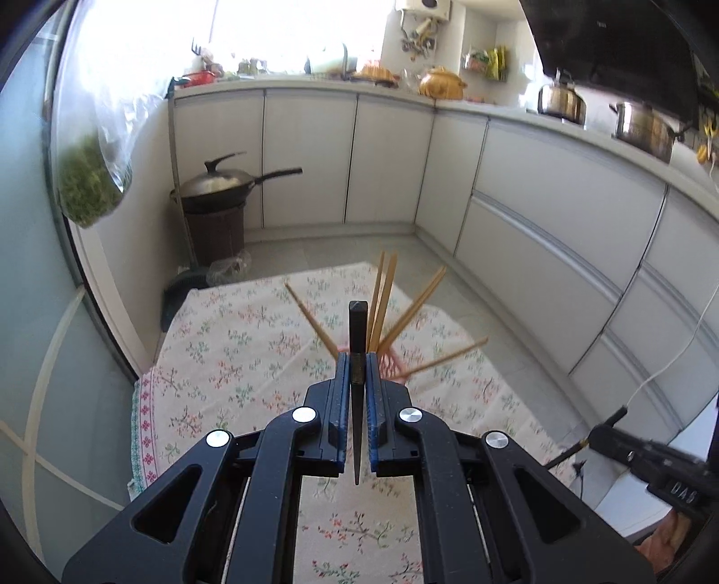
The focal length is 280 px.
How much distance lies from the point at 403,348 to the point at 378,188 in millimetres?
1022

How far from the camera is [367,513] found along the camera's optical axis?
25.5 cm

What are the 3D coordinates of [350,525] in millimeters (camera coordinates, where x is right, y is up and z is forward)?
(-11, -272, 240)

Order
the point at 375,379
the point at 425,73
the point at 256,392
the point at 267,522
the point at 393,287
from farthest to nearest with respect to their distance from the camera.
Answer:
1. the point at 425,73
2. the point at 393,287
3. the point at 256,392
4. the point at 375,379
5. the point at 267,522

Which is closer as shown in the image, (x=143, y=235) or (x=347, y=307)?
(x=347, y=307)

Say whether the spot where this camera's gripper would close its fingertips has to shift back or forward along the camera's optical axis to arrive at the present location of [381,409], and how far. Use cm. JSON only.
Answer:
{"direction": "back", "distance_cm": 4.4}

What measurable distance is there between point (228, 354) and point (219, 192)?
61.1cm

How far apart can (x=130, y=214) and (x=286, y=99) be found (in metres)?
0.76

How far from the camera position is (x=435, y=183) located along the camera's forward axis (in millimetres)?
1252

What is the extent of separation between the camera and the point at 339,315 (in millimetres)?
533

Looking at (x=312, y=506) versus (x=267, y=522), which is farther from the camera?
(x=312, y=506)

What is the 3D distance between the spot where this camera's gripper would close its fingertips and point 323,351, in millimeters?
340

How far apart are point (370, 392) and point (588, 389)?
2.900ft

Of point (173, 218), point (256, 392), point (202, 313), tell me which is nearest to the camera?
point (256, 392)

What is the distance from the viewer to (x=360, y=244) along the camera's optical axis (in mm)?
1385

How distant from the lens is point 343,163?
116.8 centimetres

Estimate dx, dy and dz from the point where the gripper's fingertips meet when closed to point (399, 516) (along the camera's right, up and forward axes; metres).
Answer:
(0.049, -0.236, 0.123)

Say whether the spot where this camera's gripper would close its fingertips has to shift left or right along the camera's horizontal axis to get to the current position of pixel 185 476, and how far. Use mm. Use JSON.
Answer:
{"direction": "left", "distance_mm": 46}

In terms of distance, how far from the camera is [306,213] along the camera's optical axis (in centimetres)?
126.7

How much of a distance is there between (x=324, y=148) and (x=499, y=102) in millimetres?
1170

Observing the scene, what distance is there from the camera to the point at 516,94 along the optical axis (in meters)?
1.11

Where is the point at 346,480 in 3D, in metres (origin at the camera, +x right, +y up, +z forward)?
(-0.016, -0.235, 0.290)

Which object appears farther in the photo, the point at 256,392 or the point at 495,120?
the point at 495,120

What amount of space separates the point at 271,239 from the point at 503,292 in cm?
106.9

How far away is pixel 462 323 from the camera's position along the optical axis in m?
0.97

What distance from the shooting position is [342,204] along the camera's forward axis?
1300 millimetres

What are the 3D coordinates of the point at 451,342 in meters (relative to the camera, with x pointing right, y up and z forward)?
(0.177, -0.094, 0.509)
